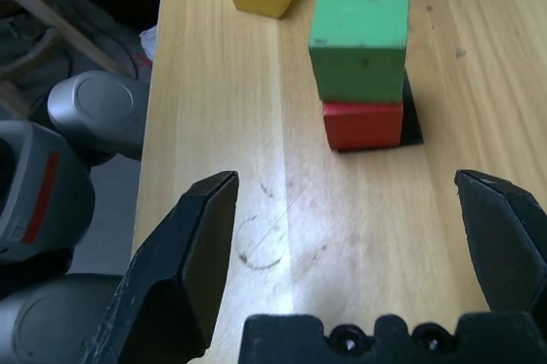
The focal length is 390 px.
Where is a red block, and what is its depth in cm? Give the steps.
Pixel: (357, 126)
Endpoints: (325, 126), (400, 126)
Apparent size = 400 - 325 = 75 px
Actual size ≈ 3.9 cm
Distance from the camera = focal length * actual size / apparent size = 390 * 3.9 / 75 = 20.3 cm
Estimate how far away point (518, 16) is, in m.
0.248
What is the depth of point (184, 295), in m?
0.081
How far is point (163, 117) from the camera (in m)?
0.257
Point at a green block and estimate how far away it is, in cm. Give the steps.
Pixel: (358, 30)
Endpoints: (310, 37), (407, 41)
Apparent size = sqrt((407 - 310)^2 + (41 - 37)^2) = 97 px
Actual size ≈ 3.9 cm
Distance from the camera = focal length * actual size / apparent size = 390 * 3.9 / 97 = 15.7 cm
